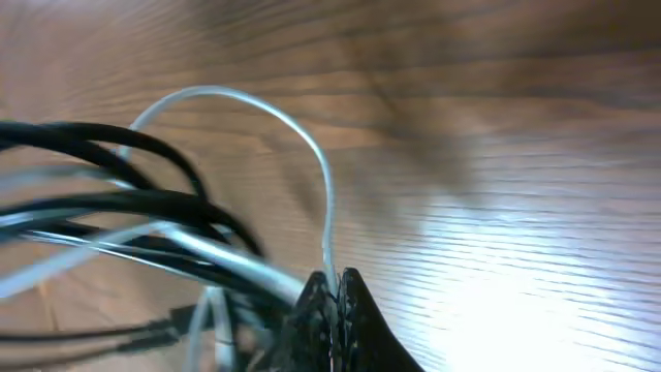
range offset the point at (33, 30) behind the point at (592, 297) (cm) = 33.5
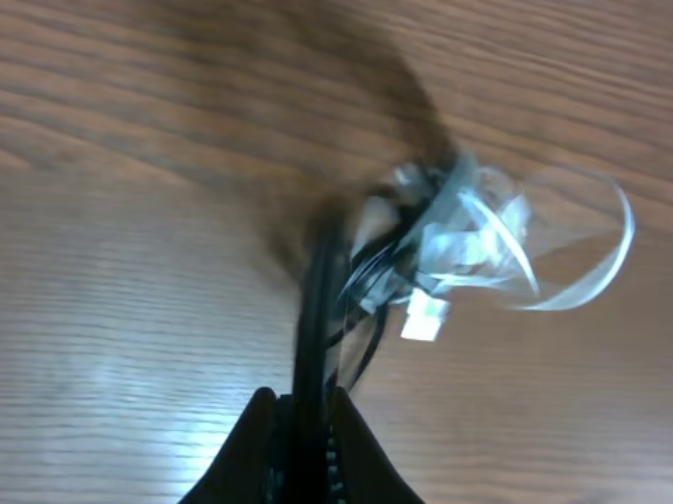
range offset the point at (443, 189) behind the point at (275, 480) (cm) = 18.8
